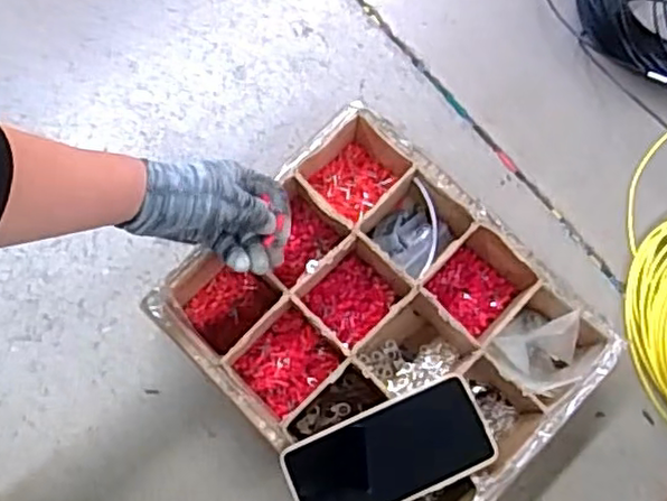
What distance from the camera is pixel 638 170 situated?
745 mm

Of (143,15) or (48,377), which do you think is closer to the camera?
(48,377)

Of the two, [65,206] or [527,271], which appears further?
[527,271]

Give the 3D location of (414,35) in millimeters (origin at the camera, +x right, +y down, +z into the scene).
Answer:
(91, -242, 790)

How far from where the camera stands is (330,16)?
0.791 metres

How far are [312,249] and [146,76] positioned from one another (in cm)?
27.8

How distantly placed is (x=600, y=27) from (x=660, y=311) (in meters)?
0.310

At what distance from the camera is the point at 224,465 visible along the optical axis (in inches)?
27.31

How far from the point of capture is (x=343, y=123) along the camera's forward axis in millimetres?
662

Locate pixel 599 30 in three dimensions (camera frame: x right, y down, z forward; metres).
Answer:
(0.290, -0.240, 0.767)

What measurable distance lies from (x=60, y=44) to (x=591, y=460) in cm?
70.5

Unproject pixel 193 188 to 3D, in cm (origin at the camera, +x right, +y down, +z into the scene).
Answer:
(-10.6, -4.7, 53.6)

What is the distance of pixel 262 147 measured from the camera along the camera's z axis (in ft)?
2.487

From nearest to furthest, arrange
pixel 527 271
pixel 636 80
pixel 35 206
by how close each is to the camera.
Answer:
1. pixel 35 206
2. pixel 527 271
3. pixel 636 80

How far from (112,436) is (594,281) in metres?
0.505

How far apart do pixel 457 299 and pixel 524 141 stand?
7.95 inches

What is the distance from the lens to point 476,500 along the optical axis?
0.591m

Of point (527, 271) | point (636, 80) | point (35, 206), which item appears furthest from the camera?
point (636, 80)

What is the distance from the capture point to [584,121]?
0.761 metres

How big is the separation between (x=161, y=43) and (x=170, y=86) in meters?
0.055

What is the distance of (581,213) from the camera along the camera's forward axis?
747 mm

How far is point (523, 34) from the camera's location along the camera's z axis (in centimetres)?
79.0
